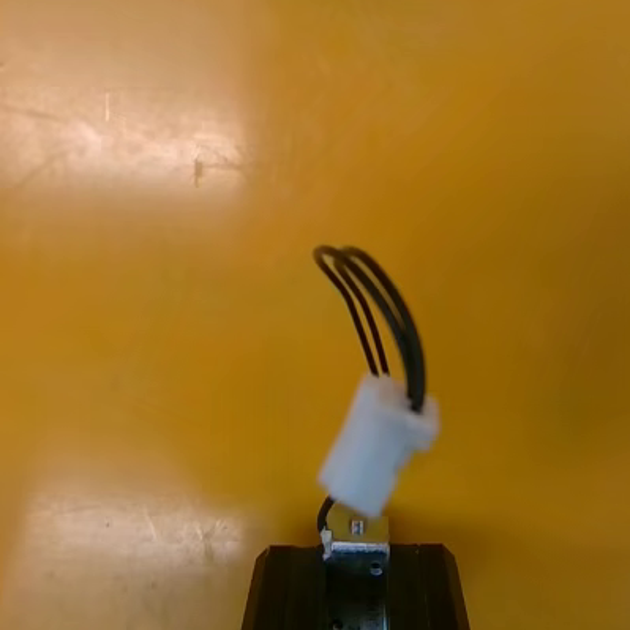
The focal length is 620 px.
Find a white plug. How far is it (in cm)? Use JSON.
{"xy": [379, 431], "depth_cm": 9.7}
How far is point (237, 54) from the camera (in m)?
0.090
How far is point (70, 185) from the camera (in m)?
0.095
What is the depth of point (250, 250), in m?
0.096
